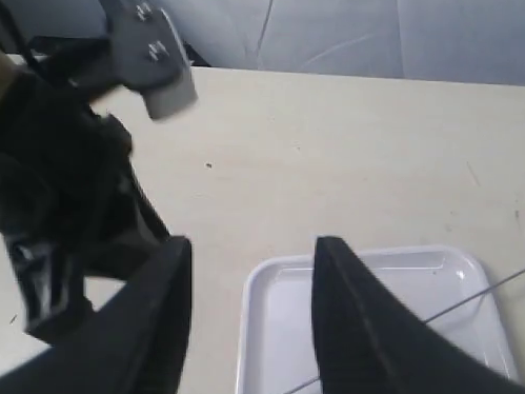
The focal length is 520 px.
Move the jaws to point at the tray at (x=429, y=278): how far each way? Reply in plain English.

You'd go 14.6 cm to the right and 18.8 cm down.

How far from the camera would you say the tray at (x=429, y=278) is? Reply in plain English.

Around 42.9 cm.

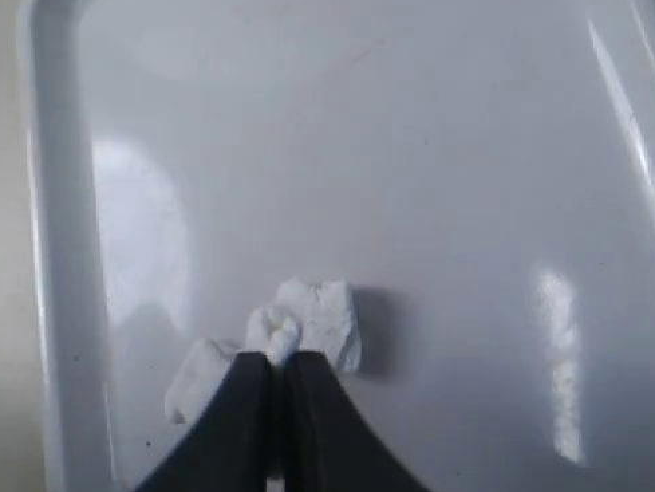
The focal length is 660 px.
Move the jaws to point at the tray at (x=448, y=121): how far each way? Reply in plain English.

You'd go 5.1 cm to the right and 3.1 cm up.

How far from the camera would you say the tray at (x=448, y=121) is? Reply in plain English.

Around 19.9 cm.

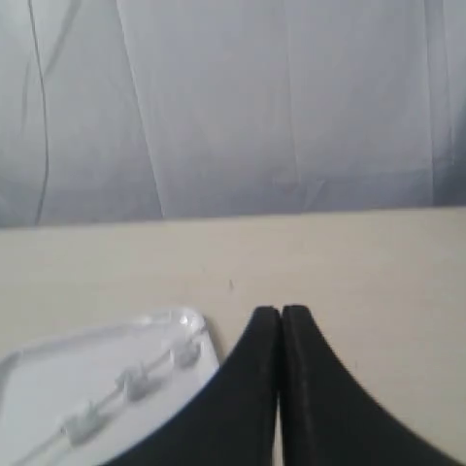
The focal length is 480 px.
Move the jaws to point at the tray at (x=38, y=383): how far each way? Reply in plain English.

You'd go 21.4 cm to the left and 22.0 cm down.

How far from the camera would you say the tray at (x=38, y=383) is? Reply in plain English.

Around 42.8 cm.

